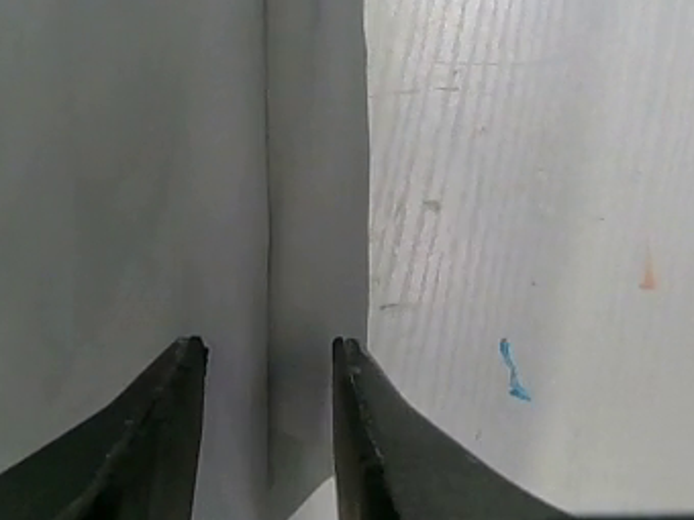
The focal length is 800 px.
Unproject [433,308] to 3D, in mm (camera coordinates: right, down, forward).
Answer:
(19, 11, 177)

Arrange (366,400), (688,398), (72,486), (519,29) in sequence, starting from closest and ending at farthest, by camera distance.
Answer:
(72,486)
(366,400)
(519,29)
(688,398)

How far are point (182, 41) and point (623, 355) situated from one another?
11.9 cm

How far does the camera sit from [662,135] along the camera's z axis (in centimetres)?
17.2

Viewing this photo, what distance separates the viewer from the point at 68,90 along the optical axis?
0.156m

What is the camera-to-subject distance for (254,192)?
0.165 meters

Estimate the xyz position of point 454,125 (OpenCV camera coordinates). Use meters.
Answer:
(0.022, -0.028, 0.167)

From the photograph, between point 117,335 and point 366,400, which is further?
point 117,335

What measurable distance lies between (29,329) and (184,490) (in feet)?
0.223

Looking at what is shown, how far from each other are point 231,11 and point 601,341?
10.9 centimetres

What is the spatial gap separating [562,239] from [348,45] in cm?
6.3

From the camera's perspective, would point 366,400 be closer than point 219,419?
Yes

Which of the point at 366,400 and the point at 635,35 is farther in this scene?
the point at 635,35

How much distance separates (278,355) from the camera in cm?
17.5

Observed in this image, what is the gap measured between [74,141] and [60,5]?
0.089 ft

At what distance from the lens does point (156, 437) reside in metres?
0.096

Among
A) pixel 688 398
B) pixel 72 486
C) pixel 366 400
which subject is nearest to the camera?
pixel 72 486

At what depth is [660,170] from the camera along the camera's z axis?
0.572ft

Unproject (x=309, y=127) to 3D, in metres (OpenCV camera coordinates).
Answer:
(-0.008, -0.028, 0.164)

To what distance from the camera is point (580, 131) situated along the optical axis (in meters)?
0.170

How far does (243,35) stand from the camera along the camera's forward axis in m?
0.157

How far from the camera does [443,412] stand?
7.20 inches

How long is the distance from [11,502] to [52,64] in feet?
0.344
